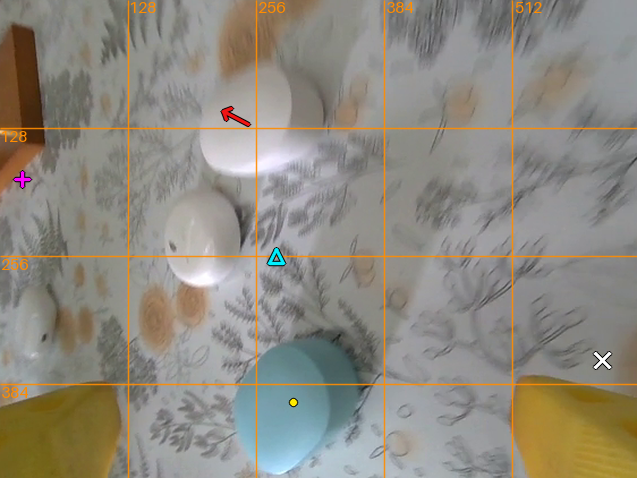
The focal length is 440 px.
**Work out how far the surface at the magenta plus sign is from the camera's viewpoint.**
Approximately 0.435 meters

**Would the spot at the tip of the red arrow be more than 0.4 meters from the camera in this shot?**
Nope

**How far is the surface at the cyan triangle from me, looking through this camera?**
Approximately 0.206 meters

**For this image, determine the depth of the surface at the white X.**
Approximately 0.125 meters

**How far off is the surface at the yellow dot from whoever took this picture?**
Approximately 0.164 meters

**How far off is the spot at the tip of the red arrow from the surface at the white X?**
Approximately 0.162 meters

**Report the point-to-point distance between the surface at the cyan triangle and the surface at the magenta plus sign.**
Approximately 0.365 meters

